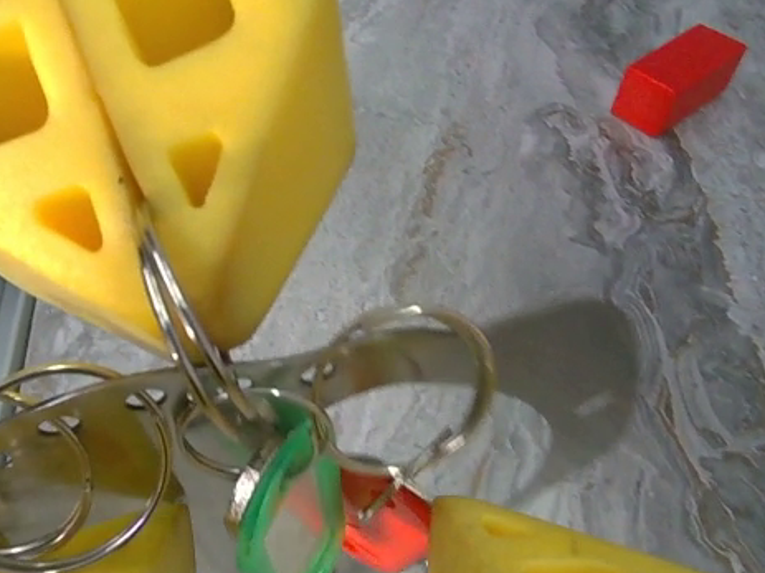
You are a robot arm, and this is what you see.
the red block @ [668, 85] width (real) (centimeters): 3.7
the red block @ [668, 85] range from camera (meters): 0.316
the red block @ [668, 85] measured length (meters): 0.068
